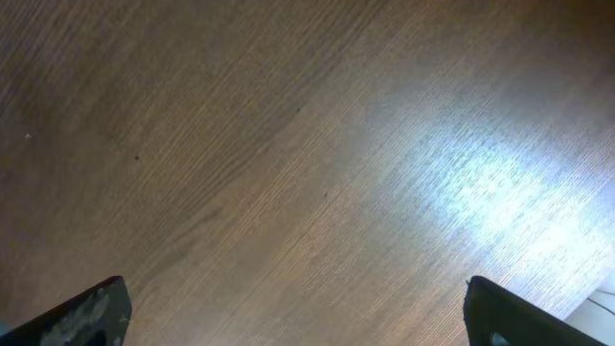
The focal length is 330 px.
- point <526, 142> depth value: 31.3 centimetres
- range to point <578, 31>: 29.6 centimetres
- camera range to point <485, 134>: 30.6 centimetres
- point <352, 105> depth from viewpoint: 28.5 centimetres
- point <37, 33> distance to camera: 24.2 centimetres
